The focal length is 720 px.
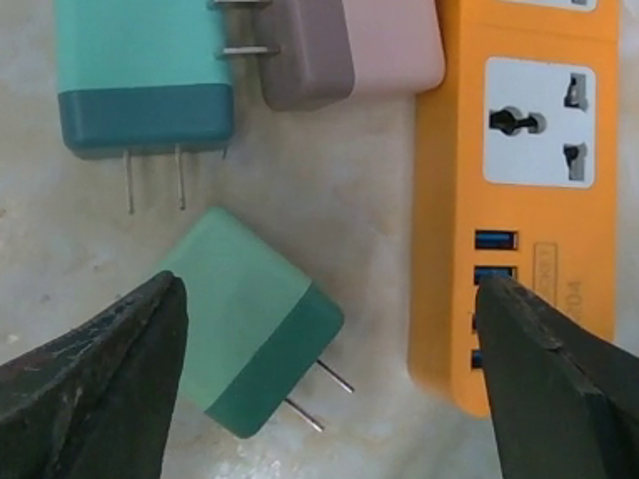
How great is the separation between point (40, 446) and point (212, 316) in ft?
0.322

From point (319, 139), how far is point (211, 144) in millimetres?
37

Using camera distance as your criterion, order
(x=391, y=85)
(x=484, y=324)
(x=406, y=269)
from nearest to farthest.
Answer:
(x=484, y=324), (x=391, y=85), (x=406, y=269)

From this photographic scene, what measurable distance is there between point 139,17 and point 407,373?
124mm

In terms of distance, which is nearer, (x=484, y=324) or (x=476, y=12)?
(x=484, y=324)

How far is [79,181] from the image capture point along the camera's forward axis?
0.196 metres

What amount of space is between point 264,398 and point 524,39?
0.380ft

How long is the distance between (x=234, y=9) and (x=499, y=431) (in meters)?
0.130

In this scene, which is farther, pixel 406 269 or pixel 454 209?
pixel 406 269

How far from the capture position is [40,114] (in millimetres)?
193

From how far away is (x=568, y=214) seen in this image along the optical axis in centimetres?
19.2

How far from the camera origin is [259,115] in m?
0.205

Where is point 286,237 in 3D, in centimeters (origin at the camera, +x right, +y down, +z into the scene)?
(-0.9, -0.1, 20.8)

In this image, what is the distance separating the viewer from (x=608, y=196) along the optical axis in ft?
0.640

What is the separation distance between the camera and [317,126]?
209 millimetres

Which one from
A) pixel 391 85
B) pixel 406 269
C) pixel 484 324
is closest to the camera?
pixel 484 324

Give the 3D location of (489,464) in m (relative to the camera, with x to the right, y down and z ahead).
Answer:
(0.052, 0.068, 0.223)

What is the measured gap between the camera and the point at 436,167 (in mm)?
198

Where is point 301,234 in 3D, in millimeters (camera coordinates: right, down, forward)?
(-5, -2, 209)

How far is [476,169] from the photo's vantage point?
187 millimetres

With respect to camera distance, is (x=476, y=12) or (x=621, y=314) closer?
(x=476, y=12)

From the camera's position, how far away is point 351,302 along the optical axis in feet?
0.698

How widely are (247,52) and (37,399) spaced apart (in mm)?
112
